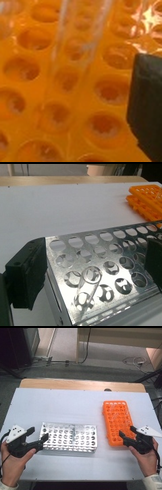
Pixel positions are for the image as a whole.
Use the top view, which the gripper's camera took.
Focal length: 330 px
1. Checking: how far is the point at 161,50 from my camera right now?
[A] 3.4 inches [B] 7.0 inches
[B]
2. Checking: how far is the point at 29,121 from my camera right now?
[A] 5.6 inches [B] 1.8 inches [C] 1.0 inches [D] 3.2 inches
[A]
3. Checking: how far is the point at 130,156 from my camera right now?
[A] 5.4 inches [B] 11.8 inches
[A]
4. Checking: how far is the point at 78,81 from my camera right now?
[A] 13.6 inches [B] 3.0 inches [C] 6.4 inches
[C]
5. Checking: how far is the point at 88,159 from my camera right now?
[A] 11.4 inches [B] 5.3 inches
[B]
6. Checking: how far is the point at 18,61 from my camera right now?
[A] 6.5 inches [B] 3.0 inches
[A]
